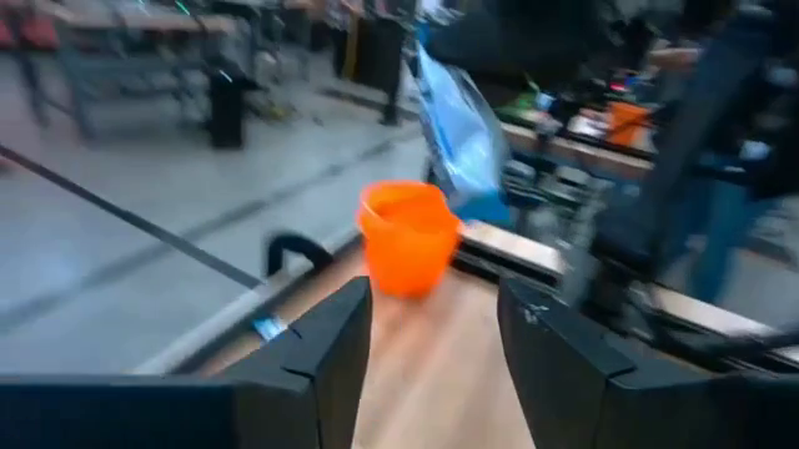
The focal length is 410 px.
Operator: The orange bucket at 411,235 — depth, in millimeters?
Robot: The depth is 501 mm.
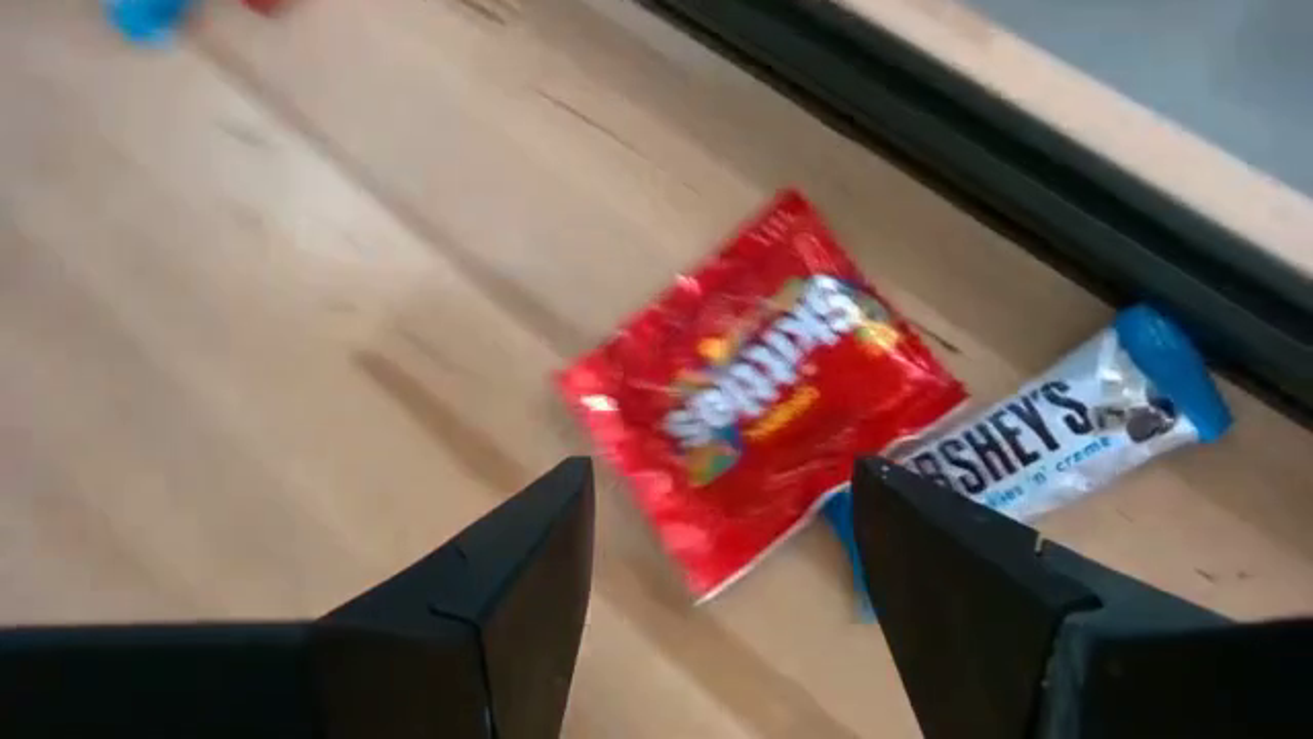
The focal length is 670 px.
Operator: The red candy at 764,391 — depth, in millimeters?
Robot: The depth is 169 mm.
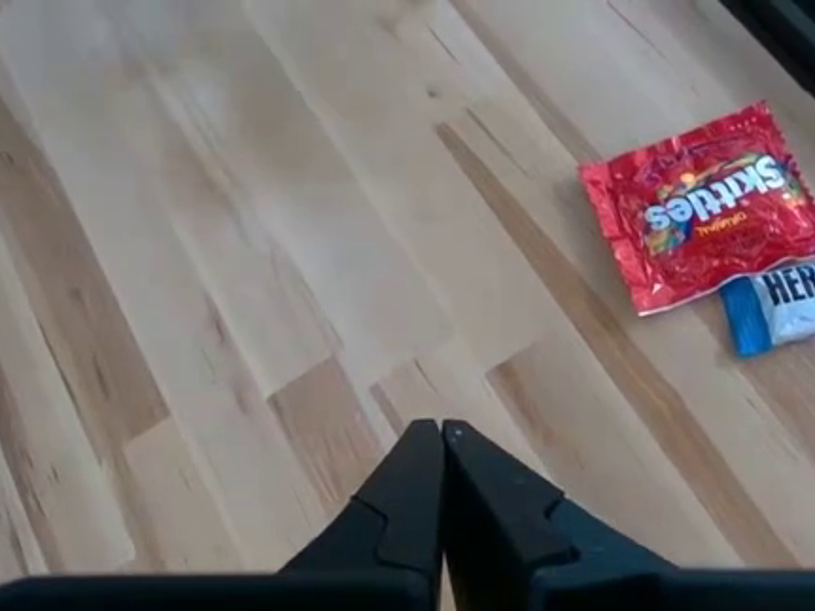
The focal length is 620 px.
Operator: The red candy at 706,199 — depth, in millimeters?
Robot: The depth is 254 mm.
